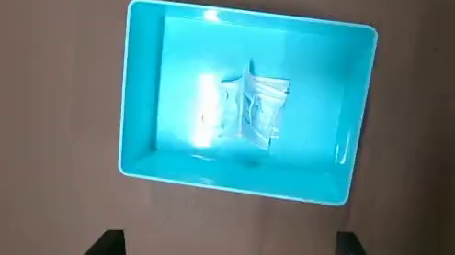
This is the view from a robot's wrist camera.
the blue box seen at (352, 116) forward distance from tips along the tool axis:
35.1 centimetres
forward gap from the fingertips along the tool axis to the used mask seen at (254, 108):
41.6 centimetres
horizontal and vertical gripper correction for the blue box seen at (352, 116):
14.4 centimetres right, then 1.3 centimetres up
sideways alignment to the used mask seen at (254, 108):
0.5 centimetres right
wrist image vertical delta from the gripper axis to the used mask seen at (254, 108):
1.9 centimetres up
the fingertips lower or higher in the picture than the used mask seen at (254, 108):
lower
